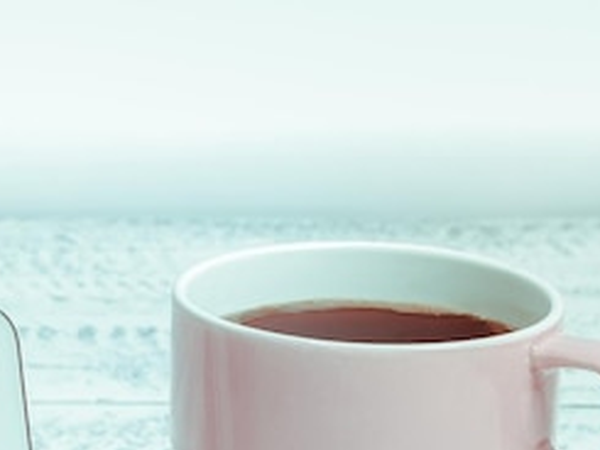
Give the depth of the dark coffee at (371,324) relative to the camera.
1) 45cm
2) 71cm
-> 2
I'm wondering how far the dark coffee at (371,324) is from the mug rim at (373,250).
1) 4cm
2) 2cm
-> 2
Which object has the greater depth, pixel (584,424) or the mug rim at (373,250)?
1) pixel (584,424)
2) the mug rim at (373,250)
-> 1
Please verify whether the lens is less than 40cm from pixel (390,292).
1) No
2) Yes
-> 1
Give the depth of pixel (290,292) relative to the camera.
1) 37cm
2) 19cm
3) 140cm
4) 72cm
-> 4
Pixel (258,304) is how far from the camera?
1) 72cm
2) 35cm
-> 1
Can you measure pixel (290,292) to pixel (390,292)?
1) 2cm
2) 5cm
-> 1
